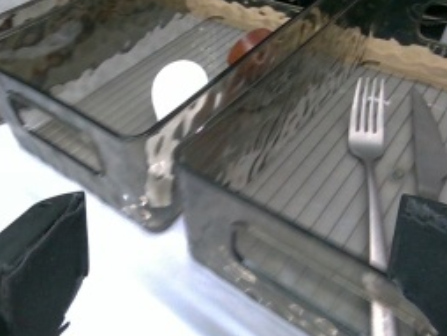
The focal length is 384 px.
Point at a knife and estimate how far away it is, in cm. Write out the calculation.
Position in the image: (429, 145)
Endpoints: (414, 145), (444, 143)
Apparent size = √((444 - 414)² + (145 - 143)²) = 30 px
Physical size ≈ 2.1 cm
Depth = focal length · physical size / apparent size = 384 · 2.1 / 30 = 26.9 cm
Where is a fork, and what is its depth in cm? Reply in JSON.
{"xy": [364, 131], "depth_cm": 27.3}
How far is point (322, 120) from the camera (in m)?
0.29
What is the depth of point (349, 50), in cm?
29.6
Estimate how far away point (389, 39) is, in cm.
31.7
